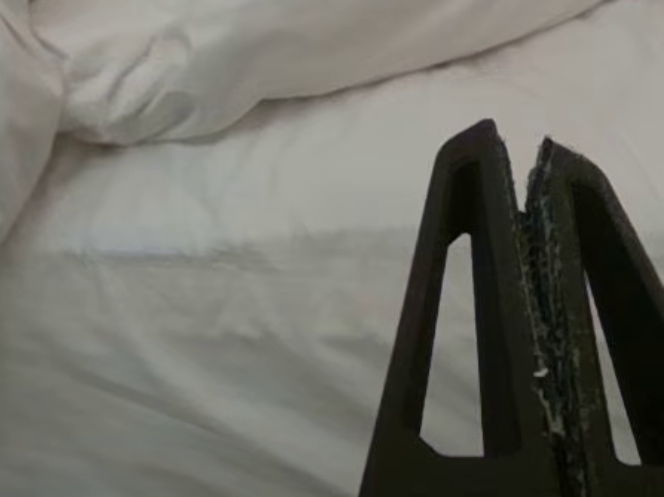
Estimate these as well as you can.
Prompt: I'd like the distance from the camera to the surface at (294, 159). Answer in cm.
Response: 55.5 cm

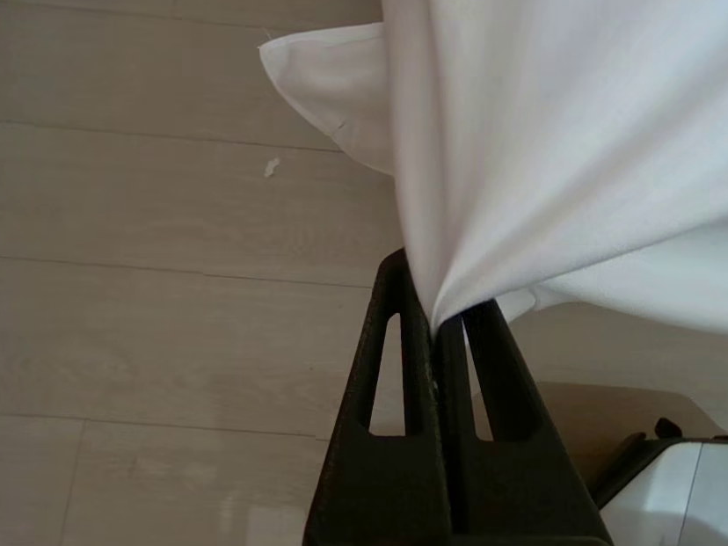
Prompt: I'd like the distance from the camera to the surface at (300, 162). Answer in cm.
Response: 79.0 cm

